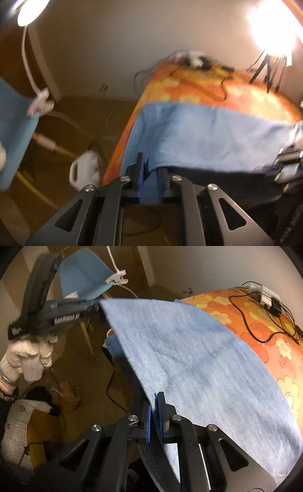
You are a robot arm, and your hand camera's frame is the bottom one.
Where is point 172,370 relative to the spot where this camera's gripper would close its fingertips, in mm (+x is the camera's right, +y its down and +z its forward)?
(27, -33, 28)

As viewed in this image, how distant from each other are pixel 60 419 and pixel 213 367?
37.81 inches

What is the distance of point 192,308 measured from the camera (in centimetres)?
22.3

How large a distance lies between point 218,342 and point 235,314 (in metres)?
0.17

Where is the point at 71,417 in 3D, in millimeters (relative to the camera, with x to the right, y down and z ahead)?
(-529, 337, 600)

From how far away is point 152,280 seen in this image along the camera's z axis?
45.80 inches

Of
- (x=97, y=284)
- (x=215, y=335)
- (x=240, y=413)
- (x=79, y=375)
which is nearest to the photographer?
(x=240, y=413)

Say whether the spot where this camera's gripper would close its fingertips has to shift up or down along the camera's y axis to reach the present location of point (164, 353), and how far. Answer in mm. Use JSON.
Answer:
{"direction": "up", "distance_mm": 56}

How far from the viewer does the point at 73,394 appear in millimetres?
607

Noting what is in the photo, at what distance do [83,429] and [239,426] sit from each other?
0.75 metres

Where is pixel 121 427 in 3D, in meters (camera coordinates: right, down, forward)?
(-0.020, 0.039, 0.067)

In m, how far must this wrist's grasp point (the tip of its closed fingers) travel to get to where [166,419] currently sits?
0.05

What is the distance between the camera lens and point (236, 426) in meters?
0.11

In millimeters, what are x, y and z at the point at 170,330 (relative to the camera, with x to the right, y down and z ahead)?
(32, -61, 188)

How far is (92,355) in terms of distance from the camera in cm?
83.3

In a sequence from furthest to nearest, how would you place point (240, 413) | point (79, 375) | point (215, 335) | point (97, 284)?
point (79, 375), point (97, 284), point (215, 335), point (240, 413)

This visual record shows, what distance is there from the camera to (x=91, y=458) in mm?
42

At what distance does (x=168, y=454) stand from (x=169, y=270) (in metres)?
1.19

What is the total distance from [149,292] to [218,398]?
135.3 centimetres

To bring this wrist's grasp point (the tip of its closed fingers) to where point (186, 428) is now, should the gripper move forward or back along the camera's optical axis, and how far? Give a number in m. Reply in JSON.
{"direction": "back", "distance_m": 0.063}

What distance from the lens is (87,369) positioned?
771 mm

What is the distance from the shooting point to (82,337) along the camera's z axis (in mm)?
1016

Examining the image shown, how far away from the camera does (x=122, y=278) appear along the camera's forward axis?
0.43 meters

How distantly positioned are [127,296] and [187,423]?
1484 mm

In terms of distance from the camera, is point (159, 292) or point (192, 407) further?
point (159, 292)

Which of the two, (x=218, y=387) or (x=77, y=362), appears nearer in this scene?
(x=218, y=387)

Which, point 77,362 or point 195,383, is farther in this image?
point 77,362
